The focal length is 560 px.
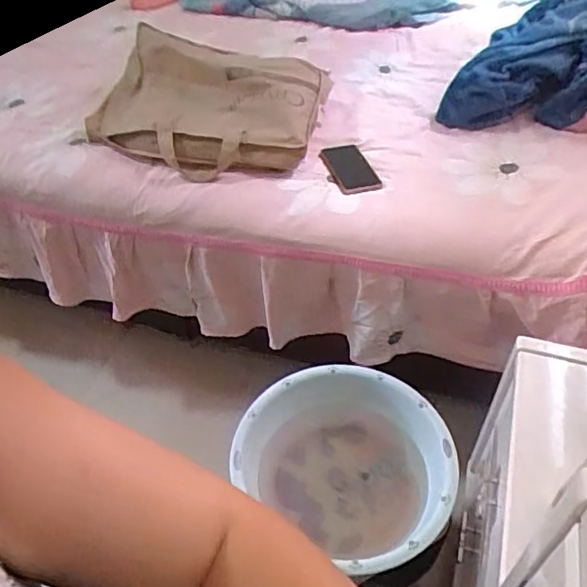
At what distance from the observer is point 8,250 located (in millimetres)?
1171

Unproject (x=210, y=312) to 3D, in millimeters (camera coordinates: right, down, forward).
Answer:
(-163, 37, 1095)

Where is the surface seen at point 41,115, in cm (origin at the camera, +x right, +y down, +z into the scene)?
(-53.6, -37.9, 118.7)

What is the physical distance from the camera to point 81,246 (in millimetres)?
1093

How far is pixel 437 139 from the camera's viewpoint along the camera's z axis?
1.106m

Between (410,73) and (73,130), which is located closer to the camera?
(73,130)

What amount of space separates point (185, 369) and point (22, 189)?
69.5cm

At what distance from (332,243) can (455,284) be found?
0.211 m

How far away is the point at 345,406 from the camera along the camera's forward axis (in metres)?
0.886

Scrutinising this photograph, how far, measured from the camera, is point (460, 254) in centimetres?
87.9

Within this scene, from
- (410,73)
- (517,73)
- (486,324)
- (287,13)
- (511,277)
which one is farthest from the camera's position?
(287,13)

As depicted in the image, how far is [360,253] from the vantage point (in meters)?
0.921

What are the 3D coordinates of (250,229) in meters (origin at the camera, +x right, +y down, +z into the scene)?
(-0.075, -0.113, 0.980)

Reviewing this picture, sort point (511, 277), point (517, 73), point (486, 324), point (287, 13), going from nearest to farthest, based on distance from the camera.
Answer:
point (511, 277) < point (486, 324) < point (517, 73) < point (287, 13)

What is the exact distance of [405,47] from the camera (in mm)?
1282

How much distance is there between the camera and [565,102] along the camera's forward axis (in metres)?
1.095

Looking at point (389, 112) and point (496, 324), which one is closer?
point (496, 324)

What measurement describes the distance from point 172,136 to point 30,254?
0.408 meters

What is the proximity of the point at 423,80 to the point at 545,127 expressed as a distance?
0.949 ft

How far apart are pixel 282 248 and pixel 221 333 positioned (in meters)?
0.258

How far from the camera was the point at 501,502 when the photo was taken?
2.475 feet

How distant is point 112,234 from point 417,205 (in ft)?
1.832

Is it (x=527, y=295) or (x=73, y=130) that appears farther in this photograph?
(x=73, y=130)
